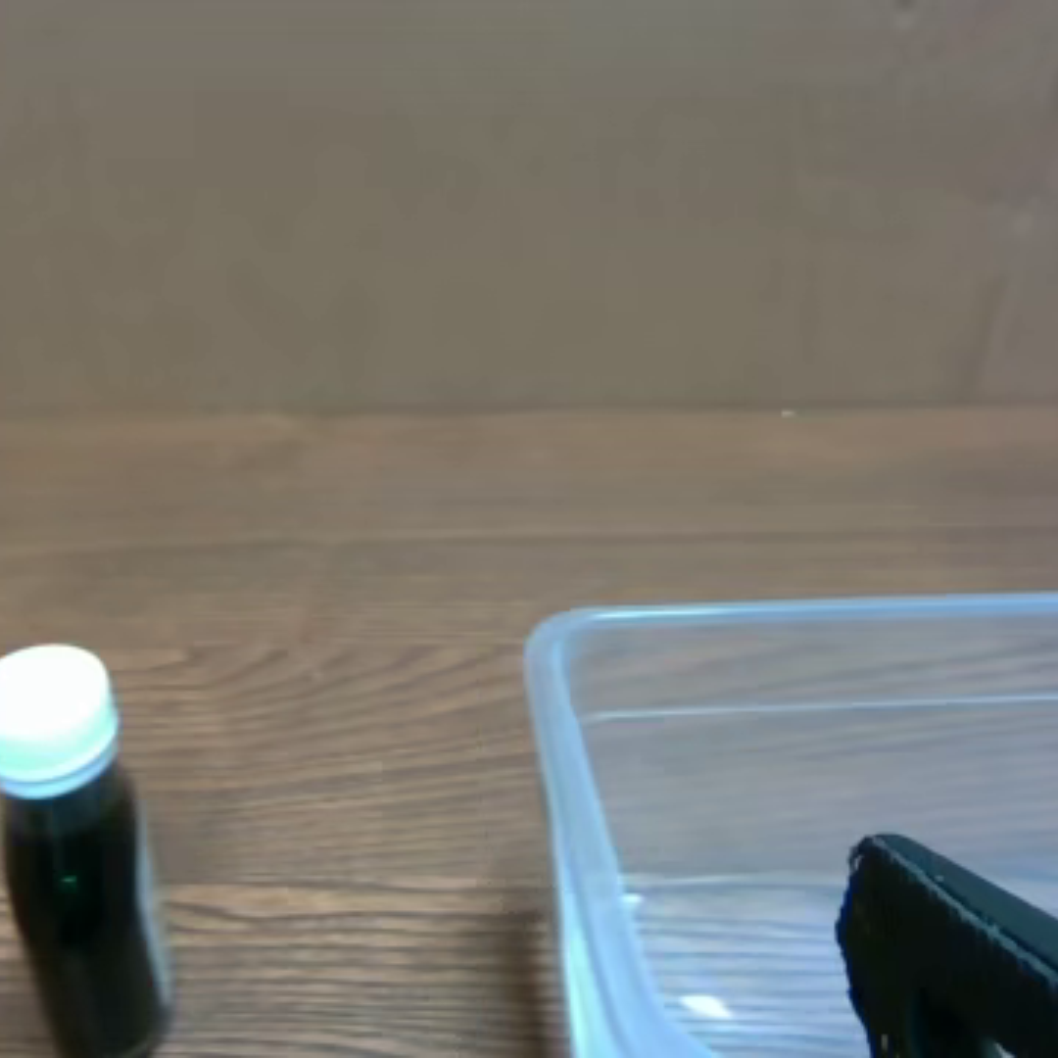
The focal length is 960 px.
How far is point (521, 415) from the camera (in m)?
0.61
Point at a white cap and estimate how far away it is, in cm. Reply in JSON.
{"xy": [39, 700], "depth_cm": 20.8}
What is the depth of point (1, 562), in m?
0.47
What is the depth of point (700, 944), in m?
0.28
